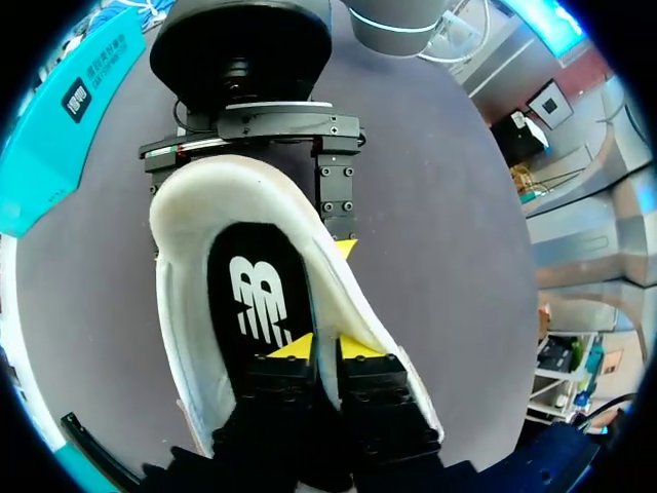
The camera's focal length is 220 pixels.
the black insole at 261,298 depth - 12 centimeters
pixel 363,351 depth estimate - 9 centimeters
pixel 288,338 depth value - 12 centimeters
